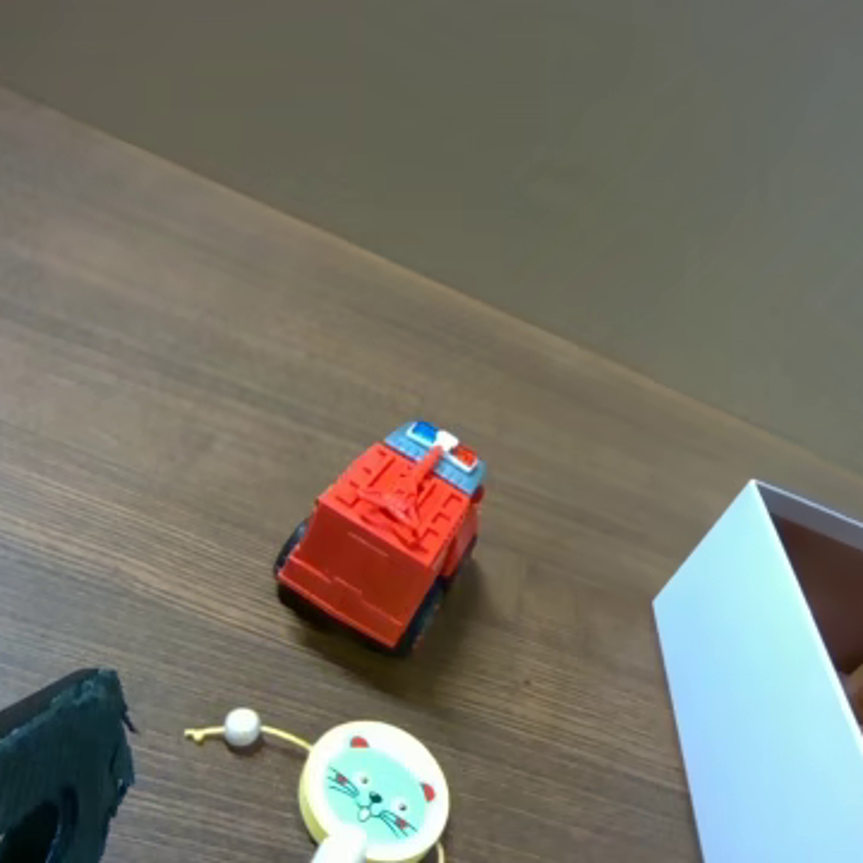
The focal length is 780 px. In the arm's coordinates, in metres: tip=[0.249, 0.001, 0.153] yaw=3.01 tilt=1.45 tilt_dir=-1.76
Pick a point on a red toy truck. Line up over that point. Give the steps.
Red toy truck: at (375, 552)
Spot straight below the gripper: below the picture
Error right in the picture: about 0.004 m
Error up in the picture: about 0.142 m
Picture right, in the arm's axes = (cos(yaw), sin(yaw)) = (cos(3.01), sin(3.01)) = (-0.991, 0.131)
Picture up, in the arm's axes = (-sin(yaw), cos(yaw)) = (-0.131, -0.991)
Move = error right * picture right + error up * picture up = 0.004 * (-0.991, 0.131) + 0.142 * (-0.131, -0.991) = (-0.023, -0.140) m
Goal = tip + move = (0.249, 0.001) + (-0.023, -0.140) = (0.226, -0.139) m
Length of the move = sqrt((-0.023)^2 + (-0.140)^2) = 0.142 m
Lined up to begin with (within 0.02 m)? 0.142 >= 0.02, so no
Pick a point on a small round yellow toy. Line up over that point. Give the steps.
Small round yellow toy: at (375, 799)
Spot straight below the gripper: below the picture
Error right in the picture: about 0.030 m
Error up in the picture: about 0.084 m
Picture right, in the arm's axes = (cos(yaw), sin(yaw)) = (cos(3.01), sin(3.01)) = (-0.991, 0.131)
Picture up, in the arm's axes = (-sin(yaw), cos(yaw)) = (-0.131, -0.991)
Move = error right * picture right + error up * picture up = 0.030 * (-0.991, 0.131) + 0.084 * (-0.131, -0.991) = (-0.041, -0.079) m
Goal = tip + move = (0.249, 0.001) + (-0.041, -0.079) = (0.208, -0.078) m
Length of the move = sqrt((-0.041)^2 + (-0.079)^2) = 0.089 m
Lined up to begin with (within 0.02 m)? 0.089 >= 0.02, so no
